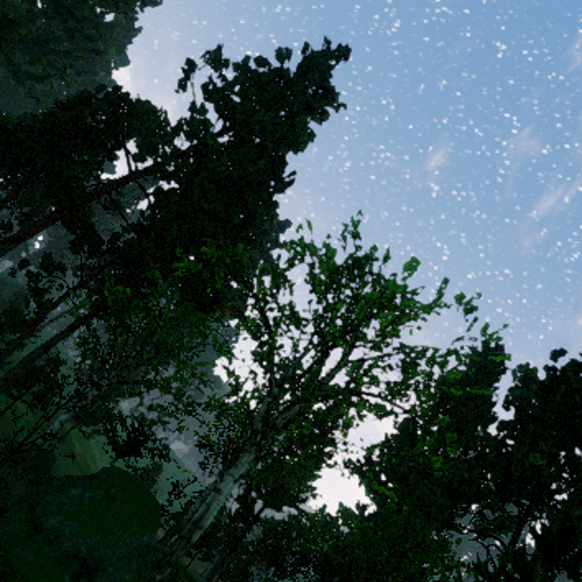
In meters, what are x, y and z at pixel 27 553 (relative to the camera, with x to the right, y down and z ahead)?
(-9.43, 9.42, 17.87)

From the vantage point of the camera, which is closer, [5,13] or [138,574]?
[138,574]

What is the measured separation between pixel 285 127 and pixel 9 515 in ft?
120

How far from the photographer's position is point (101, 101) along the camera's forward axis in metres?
44.0

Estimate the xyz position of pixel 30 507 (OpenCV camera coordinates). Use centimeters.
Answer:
(-1035, 866, 2011)

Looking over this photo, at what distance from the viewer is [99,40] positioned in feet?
265

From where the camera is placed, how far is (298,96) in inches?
1951

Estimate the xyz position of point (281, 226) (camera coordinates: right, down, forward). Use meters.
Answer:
(-1.31, -9.14, 81.38)

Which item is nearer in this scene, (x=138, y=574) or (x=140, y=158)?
(x=138, y=574)

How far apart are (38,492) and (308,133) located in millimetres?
39328

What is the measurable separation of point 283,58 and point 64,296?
2784 centimetres

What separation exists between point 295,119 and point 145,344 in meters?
25.3

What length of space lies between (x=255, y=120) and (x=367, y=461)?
115 feet

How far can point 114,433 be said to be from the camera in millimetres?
38633

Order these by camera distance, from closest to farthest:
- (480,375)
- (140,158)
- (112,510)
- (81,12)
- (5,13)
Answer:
(112,510)
(140,158)
(480,375)
(5,13)
(81,12)

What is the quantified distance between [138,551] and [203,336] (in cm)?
1621

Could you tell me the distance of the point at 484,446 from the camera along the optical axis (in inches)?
1126

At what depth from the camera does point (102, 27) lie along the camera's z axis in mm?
80597

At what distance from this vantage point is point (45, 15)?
7998 cm

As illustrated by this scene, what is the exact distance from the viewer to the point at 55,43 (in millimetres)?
76963

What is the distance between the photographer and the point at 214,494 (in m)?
25.8

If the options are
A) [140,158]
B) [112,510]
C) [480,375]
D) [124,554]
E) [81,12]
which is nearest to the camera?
[124,554]

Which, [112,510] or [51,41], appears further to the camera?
[51,41]
